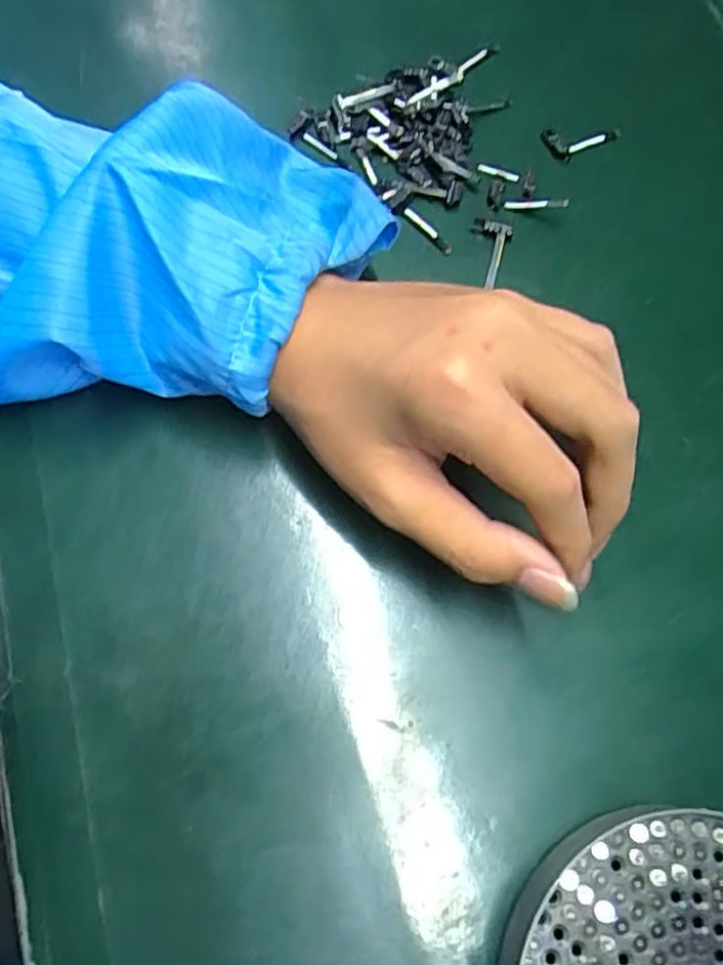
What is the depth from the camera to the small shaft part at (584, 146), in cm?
32.6
